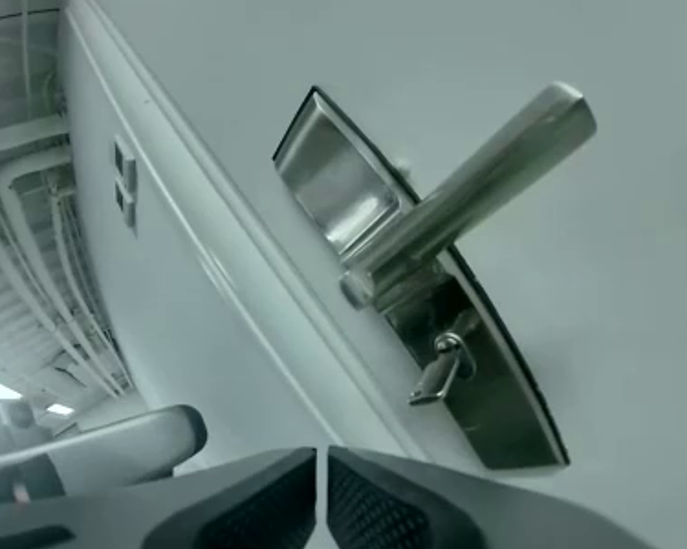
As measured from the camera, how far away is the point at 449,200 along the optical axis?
10.1 cm

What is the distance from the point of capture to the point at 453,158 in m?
0.147

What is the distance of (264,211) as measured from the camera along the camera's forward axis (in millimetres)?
252

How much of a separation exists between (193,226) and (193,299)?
0.614ft

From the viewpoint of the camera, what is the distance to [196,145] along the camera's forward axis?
280 millimetres

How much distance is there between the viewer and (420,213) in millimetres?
112

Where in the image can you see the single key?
(438, 368)

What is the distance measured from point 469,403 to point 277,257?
0.697 feet

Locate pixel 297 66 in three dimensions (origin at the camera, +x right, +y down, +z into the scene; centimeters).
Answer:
(-3.0, -15.1, 17.8)

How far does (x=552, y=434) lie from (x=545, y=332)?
83mm

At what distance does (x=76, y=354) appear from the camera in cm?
192.5

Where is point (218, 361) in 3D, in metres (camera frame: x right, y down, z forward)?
(-0.239, 0.164, 0.477)

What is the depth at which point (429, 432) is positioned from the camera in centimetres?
23.1

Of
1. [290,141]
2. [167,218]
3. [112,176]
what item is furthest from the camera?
[112,176]

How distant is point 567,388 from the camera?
14.4cm

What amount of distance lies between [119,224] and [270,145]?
0.637m

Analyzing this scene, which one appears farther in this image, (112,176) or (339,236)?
(112,176)

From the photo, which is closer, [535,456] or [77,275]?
[535,456]
